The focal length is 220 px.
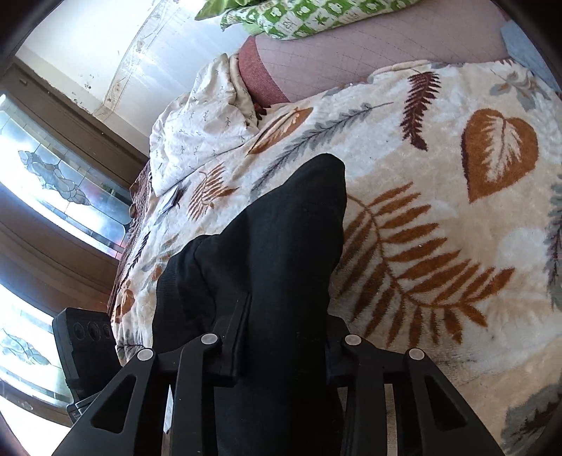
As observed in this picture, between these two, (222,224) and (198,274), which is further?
(222,224)

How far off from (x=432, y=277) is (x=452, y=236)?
0.039 m

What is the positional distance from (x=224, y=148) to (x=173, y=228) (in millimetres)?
212

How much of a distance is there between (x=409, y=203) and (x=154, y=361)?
213mm

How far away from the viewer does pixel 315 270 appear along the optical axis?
0.102 metres

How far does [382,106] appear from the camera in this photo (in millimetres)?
242

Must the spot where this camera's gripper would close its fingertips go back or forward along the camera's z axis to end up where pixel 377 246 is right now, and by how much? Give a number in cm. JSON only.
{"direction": "forward", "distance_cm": 4.2}

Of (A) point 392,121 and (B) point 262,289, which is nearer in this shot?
(B) point 262,289

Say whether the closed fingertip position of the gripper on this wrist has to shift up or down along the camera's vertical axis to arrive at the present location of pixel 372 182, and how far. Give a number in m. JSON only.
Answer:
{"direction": "up", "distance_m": 0.097}

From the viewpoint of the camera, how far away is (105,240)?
837mm

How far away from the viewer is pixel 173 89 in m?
0.717

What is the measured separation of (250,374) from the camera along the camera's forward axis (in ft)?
0.266

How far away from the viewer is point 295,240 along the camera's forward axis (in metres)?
0.108

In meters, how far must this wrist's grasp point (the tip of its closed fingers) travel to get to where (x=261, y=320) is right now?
0.038

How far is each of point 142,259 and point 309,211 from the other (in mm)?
500

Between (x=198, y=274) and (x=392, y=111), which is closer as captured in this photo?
(x=198, y=274)

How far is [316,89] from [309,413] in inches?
20.41

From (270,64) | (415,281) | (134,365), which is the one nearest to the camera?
(134,365)

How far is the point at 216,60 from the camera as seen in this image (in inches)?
16.82

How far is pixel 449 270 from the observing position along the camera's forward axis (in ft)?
0.399

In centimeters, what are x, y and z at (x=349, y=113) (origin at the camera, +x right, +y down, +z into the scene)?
(11.0, -19.7, 27.7)

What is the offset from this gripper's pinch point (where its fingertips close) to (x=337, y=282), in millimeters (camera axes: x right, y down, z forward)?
(50, -2, 49)

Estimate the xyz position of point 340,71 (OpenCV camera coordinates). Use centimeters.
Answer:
(13.0, -35.2, 32.9)

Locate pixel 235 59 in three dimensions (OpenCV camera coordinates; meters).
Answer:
(-0.113, -0.494, 0.421)

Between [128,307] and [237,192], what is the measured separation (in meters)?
0.360

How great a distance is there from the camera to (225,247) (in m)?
0.148

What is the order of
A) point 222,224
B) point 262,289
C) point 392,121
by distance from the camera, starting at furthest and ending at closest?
point 222,224
point 392,121
point 262,289
